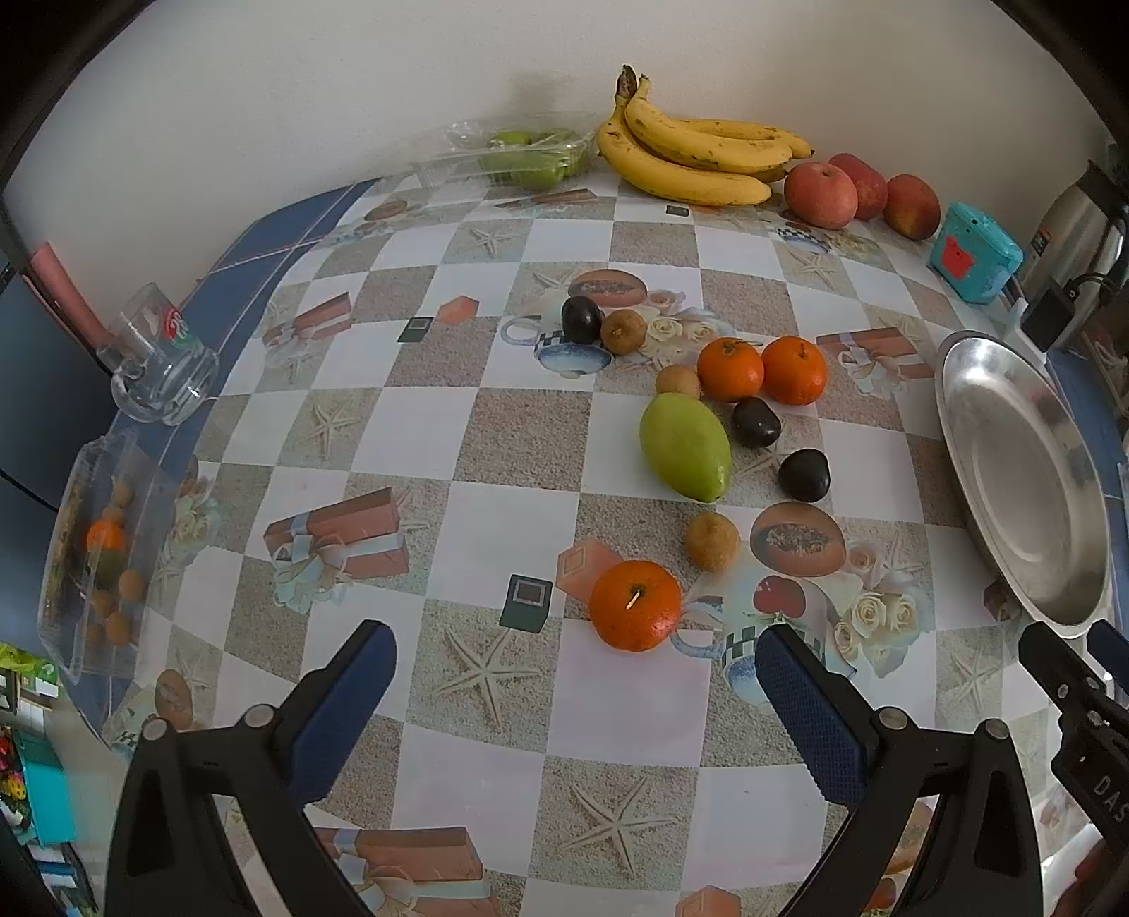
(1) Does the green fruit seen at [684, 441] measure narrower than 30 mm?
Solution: no
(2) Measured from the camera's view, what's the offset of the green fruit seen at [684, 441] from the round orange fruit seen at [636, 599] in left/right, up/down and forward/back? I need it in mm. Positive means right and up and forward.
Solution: [24, 62, 23]
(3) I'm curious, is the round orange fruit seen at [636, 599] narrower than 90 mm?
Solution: yes
